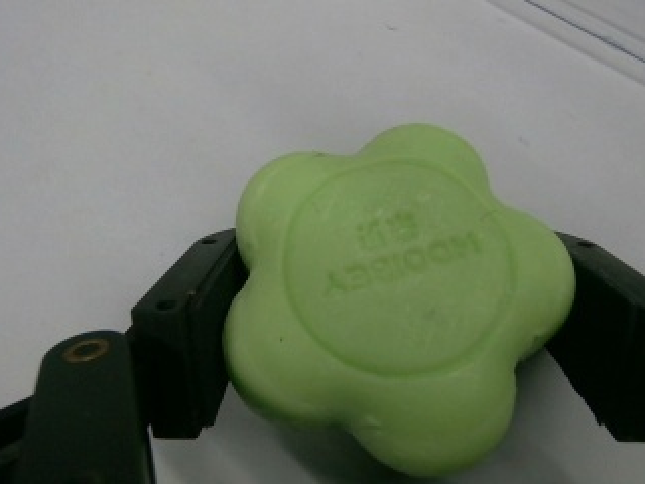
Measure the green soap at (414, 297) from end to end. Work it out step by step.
Real span: about 5.4 cm
Endpoints: (237, 225), (540, 348)
Apparent span = sqrt((540 - 237)^2 + (348 - 225)^2) = 327 px
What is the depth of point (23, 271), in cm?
10.9
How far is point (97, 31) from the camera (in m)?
0.14
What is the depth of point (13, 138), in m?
0.12
